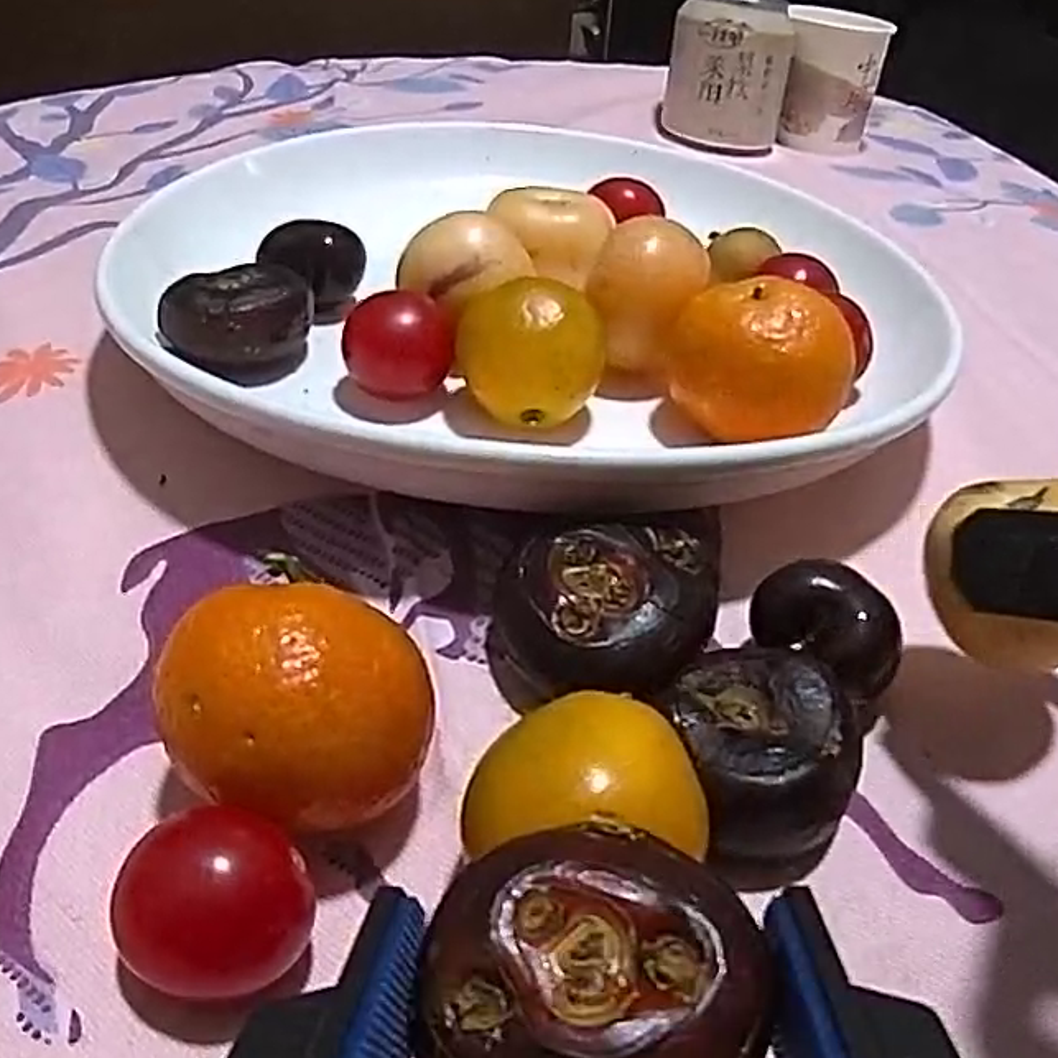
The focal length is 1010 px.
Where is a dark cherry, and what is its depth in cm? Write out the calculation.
Location: (828, 622)
Edges: (764, 582), (898, 663)
Apparent size = √((898 - 764)² + (663 - 582)²) = 157 px
Actual size ≈ 3.1 cm
Depth = focal length × actual size / apparent size = 1010 × 3.1 / 157 = 19.9 cm
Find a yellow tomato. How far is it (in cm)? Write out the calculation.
Location: (584, 774)
Edges: (471, 775), (698, 776)
Apparent size = √((698 - 471)² + (776 - 775)²) = 227 px
Actual size ≈ 3.4 cm
Depth = focal length × actual size / apparent size = 1010 × 3.4 / 227 = 15.1 cm
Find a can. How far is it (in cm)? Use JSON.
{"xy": [733, 66], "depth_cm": 46.2}
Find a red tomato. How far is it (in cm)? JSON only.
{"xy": [214, 905], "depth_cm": 13.1}
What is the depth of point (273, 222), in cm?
31.7
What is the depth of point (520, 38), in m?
1.170
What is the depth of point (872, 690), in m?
0.193
